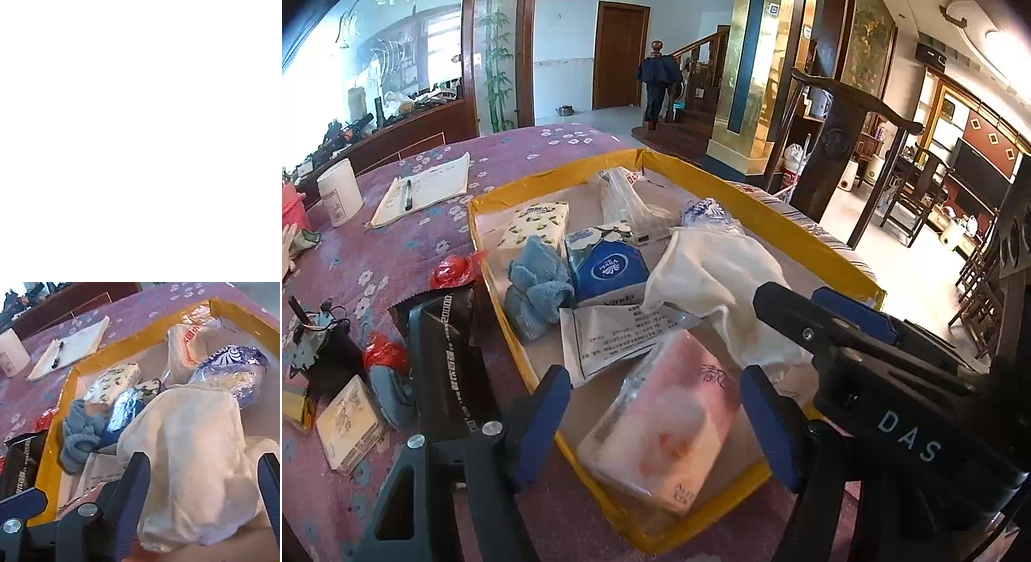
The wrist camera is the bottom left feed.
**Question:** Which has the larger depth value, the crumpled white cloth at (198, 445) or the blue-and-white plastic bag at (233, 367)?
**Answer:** The blue-and-white plastic bag.

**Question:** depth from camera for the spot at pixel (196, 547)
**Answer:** 5.7 inches.

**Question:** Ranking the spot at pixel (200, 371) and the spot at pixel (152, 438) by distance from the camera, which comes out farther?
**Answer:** The spot at pixel (200, 371) is deeper.

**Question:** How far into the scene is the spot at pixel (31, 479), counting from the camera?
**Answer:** 9.9 inches.

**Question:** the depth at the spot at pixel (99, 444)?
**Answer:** The depth is 9.2 inches.

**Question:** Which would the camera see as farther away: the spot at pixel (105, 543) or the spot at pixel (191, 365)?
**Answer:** It would be the spot at pixel (191, 365).

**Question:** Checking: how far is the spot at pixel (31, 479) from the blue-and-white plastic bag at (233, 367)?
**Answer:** 8.5 inches or so.

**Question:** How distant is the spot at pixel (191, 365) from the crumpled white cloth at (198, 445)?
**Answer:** Somewhere around 5.6 inches.

